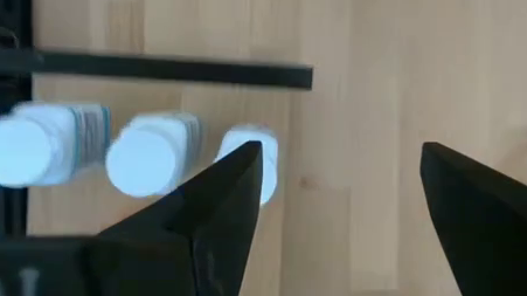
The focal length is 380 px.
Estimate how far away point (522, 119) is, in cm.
37.7
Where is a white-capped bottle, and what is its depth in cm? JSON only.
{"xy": [42, 143], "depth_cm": 21.2}
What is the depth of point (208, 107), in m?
0.303
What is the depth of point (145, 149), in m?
0.218
